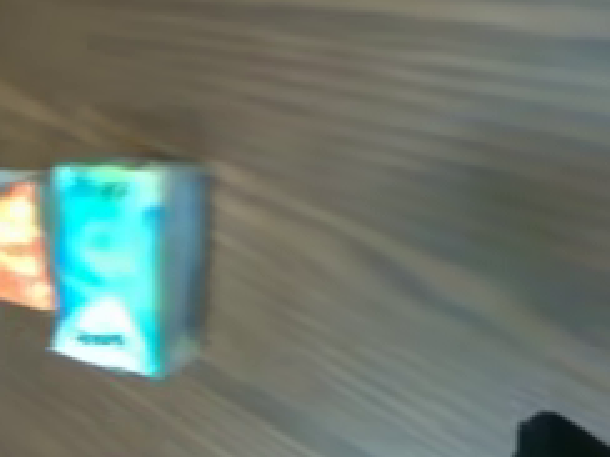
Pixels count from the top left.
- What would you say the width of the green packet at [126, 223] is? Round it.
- about 0.05 m
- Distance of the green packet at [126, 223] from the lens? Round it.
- about 0.28 m
